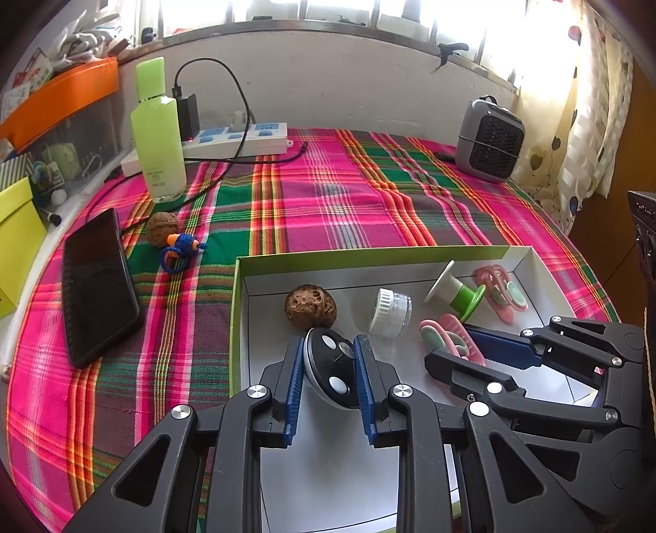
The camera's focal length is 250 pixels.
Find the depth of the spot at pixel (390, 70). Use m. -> 0.376 meters
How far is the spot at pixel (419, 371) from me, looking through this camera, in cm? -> 13.5 centimeters
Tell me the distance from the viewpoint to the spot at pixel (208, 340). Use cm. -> 13.5 centimeters
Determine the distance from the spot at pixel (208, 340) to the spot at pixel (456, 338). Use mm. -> 147 millimeters
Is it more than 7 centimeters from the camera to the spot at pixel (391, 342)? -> Yes
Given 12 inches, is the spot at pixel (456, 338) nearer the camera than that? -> Yes
